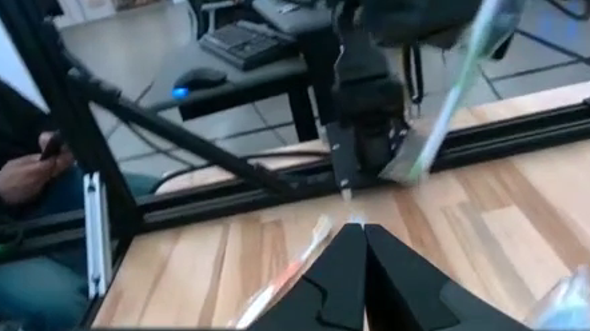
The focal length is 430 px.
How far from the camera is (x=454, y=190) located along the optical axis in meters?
0.539

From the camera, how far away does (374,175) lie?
22.92 inches

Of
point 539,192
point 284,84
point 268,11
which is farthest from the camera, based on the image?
point 268,11

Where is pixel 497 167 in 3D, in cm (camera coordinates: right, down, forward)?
(27.0, 0.3, 56.0)

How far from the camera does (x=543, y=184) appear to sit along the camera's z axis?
507 millimetres

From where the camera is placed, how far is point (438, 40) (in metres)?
0.257

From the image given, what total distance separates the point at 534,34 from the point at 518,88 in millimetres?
1189

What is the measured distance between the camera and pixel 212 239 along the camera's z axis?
572 millimetres

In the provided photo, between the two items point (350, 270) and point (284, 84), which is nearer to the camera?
point (350, 270)

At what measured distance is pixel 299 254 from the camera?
506 millimetres

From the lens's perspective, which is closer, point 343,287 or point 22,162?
point 343,287

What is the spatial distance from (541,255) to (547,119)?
0.915 feet

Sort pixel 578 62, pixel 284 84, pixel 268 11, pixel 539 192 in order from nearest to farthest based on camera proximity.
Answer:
pixel 539 192, pixel 284 84, pixel 268 11, pixel 578 62

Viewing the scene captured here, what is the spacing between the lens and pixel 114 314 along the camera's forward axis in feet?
1.614

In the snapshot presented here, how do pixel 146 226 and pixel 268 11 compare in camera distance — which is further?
pixel 268 11

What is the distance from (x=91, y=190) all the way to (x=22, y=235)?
0.177 m

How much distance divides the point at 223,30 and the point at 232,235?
91.0 cm

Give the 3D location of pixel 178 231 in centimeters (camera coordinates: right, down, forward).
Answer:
(-16.0, 9.1, 60.7)

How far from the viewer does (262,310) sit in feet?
1.435

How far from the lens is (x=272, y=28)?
44.48 inches

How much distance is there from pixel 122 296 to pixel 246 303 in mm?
161

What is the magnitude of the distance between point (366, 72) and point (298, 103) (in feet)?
1.772

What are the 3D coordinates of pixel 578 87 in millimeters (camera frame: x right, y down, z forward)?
(467, -129, 680)
